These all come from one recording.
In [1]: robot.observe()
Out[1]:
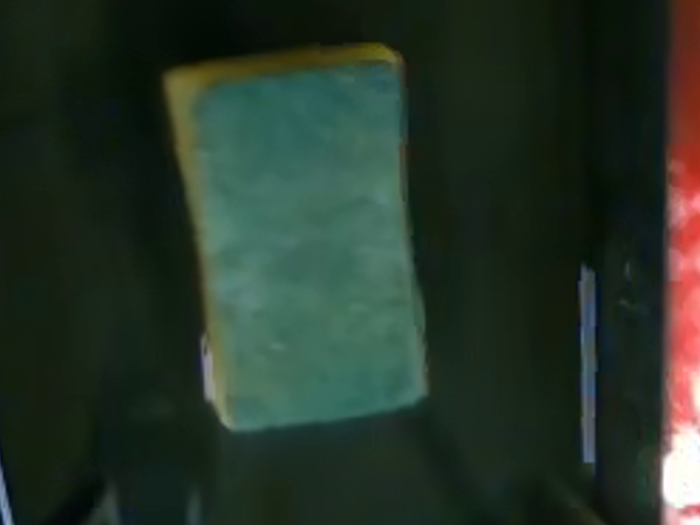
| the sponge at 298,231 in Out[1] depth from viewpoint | 0.226 m |
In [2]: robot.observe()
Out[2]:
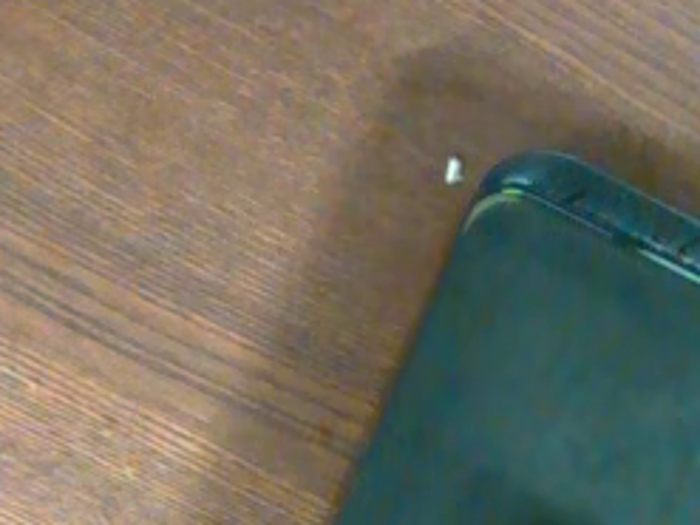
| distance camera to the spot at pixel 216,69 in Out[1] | 0.218 m |
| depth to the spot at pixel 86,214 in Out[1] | 0.244 m |
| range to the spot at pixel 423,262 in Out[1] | 0.267 m |
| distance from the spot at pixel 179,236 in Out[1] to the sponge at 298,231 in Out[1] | 0.042 m |
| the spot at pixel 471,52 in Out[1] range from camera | 0.249 m |
